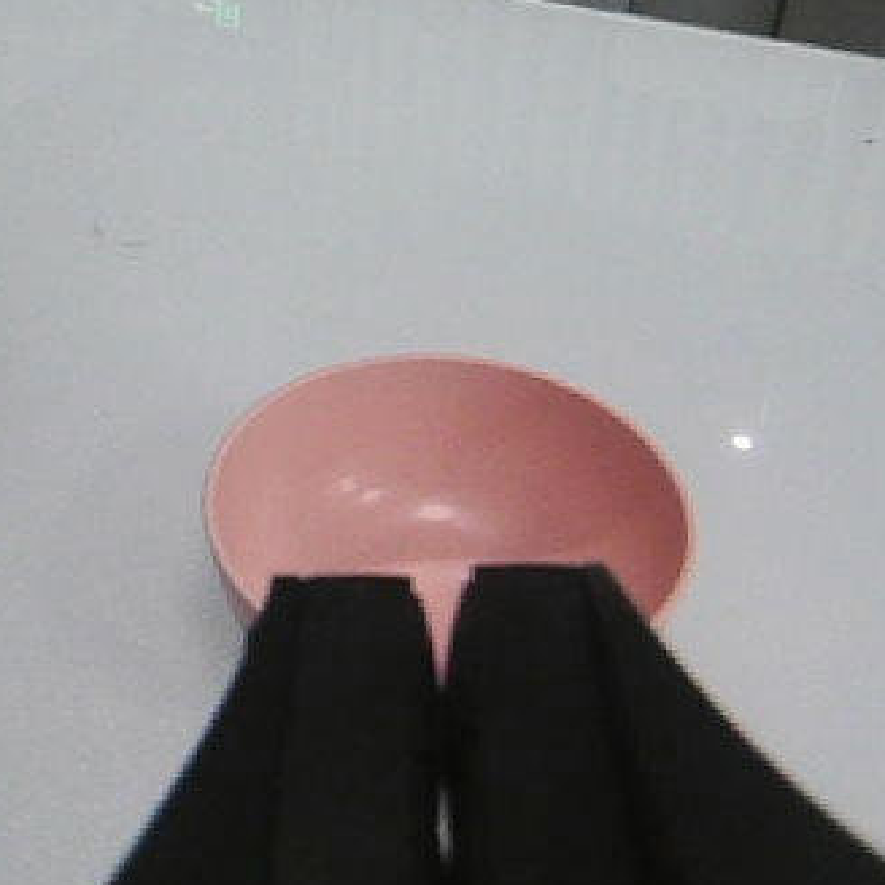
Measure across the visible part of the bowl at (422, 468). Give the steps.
Actual size ≈ 13.5 cm
Opposite edges: (206, 507), (689, 507)
Size in the image = 689 − 206 = 483 px
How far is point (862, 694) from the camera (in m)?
0.396
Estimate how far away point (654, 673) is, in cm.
10.0
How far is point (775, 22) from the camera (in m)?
1.118
